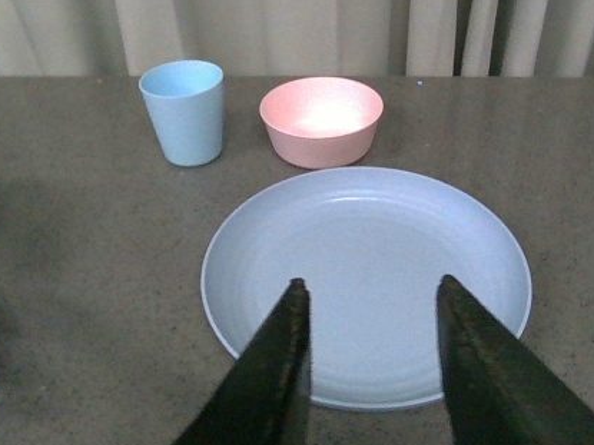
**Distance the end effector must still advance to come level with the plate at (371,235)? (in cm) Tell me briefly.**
28.3cm in the pointing direction.

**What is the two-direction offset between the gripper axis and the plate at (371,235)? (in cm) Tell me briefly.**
Shift 2.7cm to the right and 20.2cm down.

